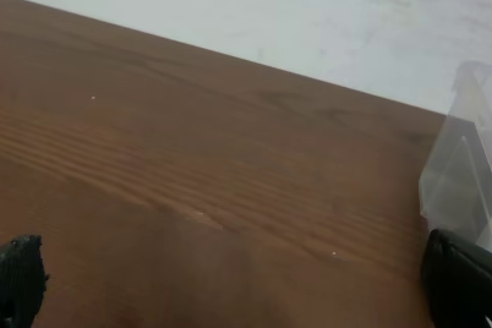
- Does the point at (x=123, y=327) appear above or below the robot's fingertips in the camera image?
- Below.
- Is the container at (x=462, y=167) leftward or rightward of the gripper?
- Right.
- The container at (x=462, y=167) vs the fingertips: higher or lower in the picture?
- Higher.
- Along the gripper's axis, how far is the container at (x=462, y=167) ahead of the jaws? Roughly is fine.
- 20 centimeters.
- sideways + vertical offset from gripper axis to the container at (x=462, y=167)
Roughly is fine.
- Right 19 centimeters, down 11 centimeters.
